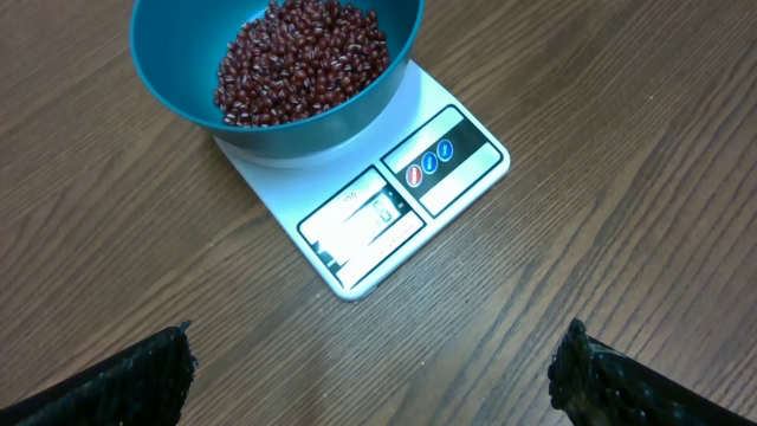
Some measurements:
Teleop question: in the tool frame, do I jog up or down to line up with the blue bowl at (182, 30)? up
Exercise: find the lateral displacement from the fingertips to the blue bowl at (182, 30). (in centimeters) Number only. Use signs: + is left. 12.9
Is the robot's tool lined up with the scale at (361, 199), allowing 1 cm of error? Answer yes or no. no
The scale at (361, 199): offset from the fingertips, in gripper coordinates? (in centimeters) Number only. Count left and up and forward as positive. (1.2, -3.2, 16.5)
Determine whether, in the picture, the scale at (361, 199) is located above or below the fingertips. above
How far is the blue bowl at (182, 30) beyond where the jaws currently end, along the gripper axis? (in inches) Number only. 8.1
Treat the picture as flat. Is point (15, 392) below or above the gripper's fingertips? below
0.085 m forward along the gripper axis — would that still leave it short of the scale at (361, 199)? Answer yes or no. yes
